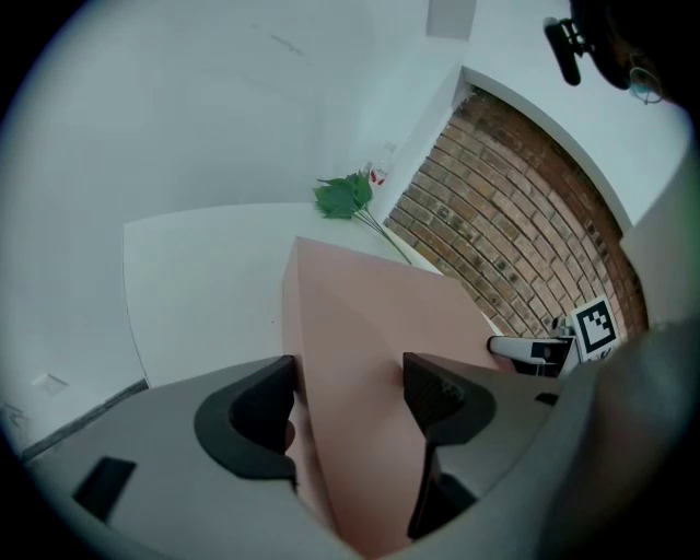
So how much further back is the point at (447, 246) than the point at (347, 361), then? Measure in mm. Digits only. -> 549
So how much further back is the point at (389, 170) than the point at (254, 295), then? Measure in mm. Digits only. -> 260
So how much further back is the point at (401, 382) than the point at (322, 395), then? Measure in mm. Digits only. -> 21
Is the point at (319, 319) less than 200 millimeters out from the lens? -> yes
If you measured straight from the point at (347, 361) to the point at (401, 382) with a ruler, what would you get? Measure in mm. Digits only. -> 39
Estimate the real-world distance between the point at (319, 319) and the point at (322, 395). Measure in mm. Digits only. -> 43
